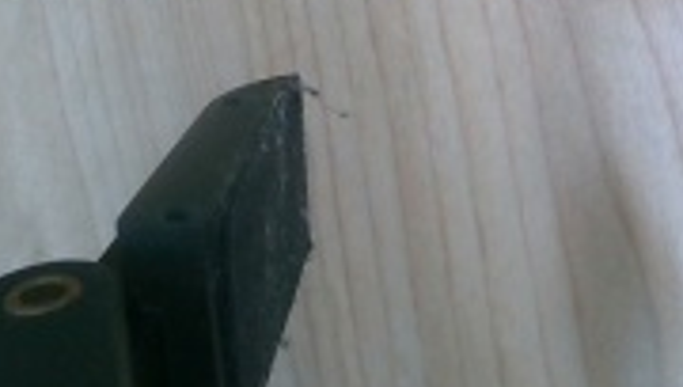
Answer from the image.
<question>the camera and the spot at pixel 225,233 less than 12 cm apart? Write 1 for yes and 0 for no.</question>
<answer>1</answer>
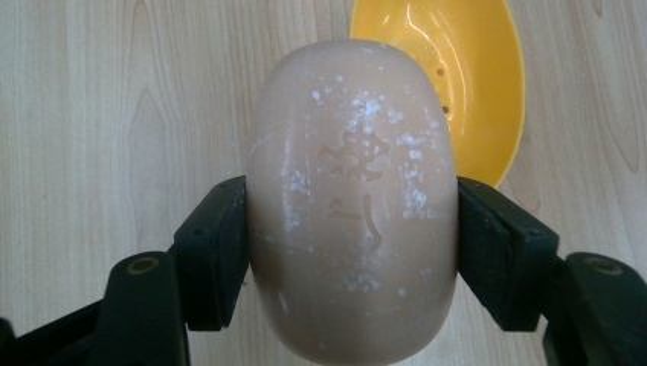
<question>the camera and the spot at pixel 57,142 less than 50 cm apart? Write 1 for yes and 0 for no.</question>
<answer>1</answer>
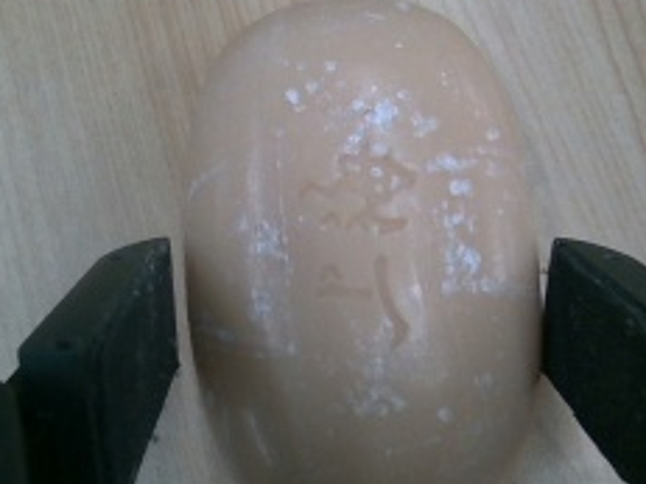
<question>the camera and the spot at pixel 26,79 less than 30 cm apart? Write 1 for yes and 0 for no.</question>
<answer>1</answer>
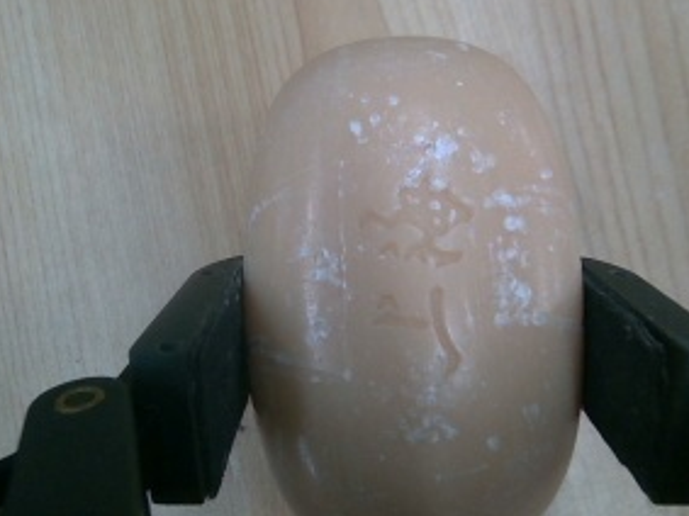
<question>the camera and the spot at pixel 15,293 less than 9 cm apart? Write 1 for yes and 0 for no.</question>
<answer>0</answer>
